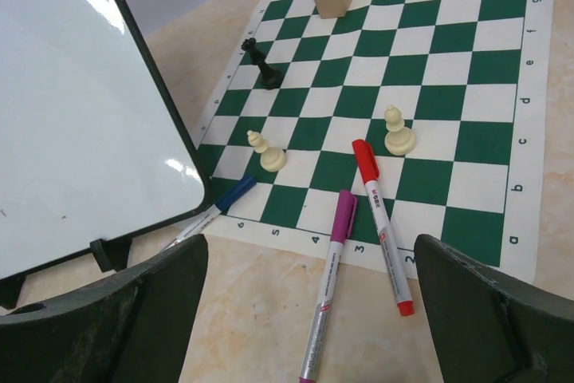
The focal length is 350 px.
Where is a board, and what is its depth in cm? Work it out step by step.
Location: (446, 59)
Endpoints: (201, 129), (544, 141)
Size in the image = √((544 - 201)² + (141 - 129)²) = 343 px
Actual size ≈ 32.5 cm
Depth = focal length × actual size / size in the image = 350 × 32.5 / 343 = 33.2 cm
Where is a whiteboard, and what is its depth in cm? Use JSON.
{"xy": [93, 177], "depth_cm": 29.8}
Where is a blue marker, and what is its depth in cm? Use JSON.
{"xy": [246, 183], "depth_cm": 31.3}
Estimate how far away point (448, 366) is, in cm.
11.1
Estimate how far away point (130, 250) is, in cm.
33.9
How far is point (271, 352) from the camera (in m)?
0.245
